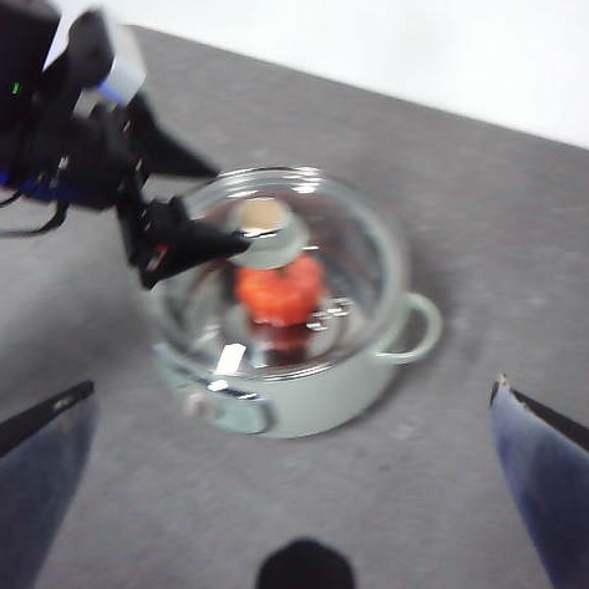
hmm, the pot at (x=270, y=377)... left of my hand or right?
left

Is the lid leftwards compared to the claw?
Yes

What's the approach-axis offset to the pot from the fingertips (meters)? Round it. Just the number.
0.26

Work out how far the lid is from the camera's viewpoint. I need it in meters. Round it. Just the number.
0.53

